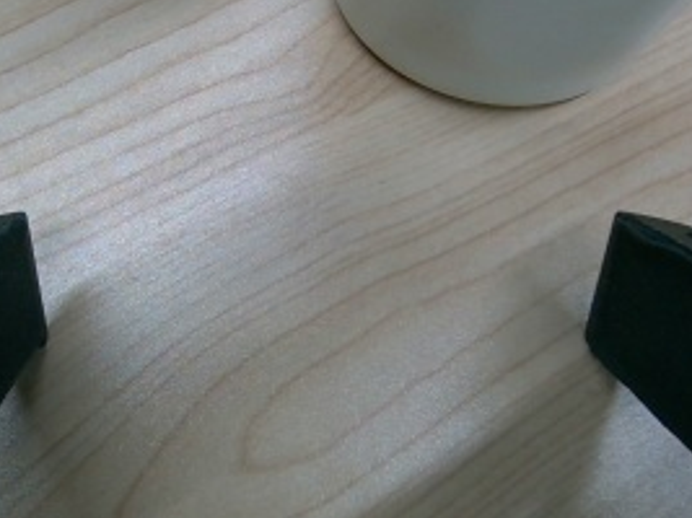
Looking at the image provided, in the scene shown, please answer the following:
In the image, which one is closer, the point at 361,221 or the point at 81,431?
the point at 81,431

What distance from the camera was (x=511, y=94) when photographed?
11.7cm

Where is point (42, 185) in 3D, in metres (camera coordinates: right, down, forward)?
(-0.059, -0.014, 0.102)

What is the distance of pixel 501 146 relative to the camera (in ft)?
0.39

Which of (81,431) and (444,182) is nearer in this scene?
(81,431)

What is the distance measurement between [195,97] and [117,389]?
61 millimetres

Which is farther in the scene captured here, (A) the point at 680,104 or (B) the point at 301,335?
(A) the point at 680,104

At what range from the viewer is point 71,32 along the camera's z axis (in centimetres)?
11.6

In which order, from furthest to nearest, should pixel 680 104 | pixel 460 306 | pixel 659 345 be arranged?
pixel 680 104 → pixel 460 306 → pixel 659 345

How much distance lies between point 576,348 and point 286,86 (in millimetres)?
75

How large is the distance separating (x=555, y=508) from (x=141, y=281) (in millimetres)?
79

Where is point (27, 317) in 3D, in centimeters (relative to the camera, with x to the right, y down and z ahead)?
(-4.5, 0.8, 7.5)

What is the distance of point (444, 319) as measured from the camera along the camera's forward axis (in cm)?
10.4

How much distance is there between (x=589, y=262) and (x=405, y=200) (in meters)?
0.04

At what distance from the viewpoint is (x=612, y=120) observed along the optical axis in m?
0.12

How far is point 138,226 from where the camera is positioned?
10.2cm

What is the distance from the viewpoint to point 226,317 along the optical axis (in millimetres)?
98

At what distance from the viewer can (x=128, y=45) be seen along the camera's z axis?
4.57 inches

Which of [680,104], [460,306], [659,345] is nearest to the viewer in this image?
[659,345]

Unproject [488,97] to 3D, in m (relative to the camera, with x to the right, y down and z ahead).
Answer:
(0.028, -0.033, 0.117)

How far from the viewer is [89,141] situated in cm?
10.7

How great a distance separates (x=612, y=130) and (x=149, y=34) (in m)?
0.10
